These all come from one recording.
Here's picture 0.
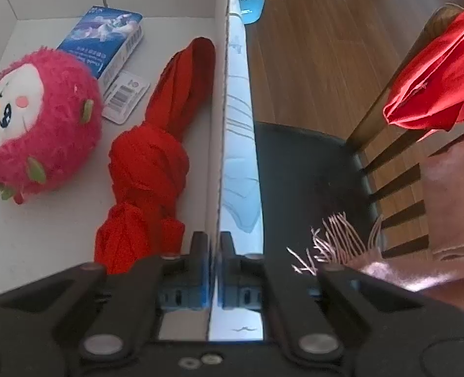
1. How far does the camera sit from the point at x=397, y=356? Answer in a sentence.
The point at x=397, y=356 lies at roughly 54 millimeters from the camera.
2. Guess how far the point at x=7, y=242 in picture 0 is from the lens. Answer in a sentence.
The point at x=7, y=242 in picture 0 sits 195 millimeters from the camera.
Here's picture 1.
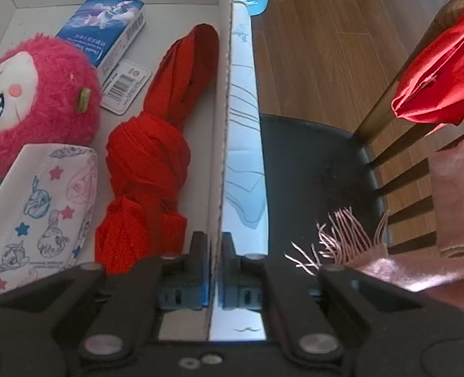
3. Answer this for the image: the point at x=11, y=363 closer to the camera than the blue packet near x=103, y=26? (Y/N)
Y
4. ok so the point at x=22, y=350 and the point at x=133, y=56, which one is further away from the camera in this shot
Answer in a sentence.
Between the point at x=22, y=350 and the point at x=133, y=56, the one lying at greater depth is the point at x=133, y=56.
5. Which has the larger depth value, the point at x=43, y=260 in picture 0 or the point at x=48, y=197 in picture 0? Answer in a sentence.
Of the point at x=43, y=260 in picture 0 and the point at x=48, y=197 in picture 0, the one sitting further away is the point at x=48, y=197 in picture 0.
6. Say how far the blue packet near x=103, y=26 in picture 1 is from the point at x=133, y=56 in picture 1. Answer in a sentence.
The distance from the blue packet near x=103, y=26 in picture 1 to the point at x=133, y=56 in picture 1 is 34 millimeters.
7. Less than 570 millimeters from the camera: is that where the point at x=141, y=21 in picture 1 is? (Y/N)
Y
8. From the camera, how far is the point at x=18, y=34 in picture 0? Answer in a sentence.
The distance between the camera and the point at x=18, y=34 in picture 0 comes out to 269 millimeters.
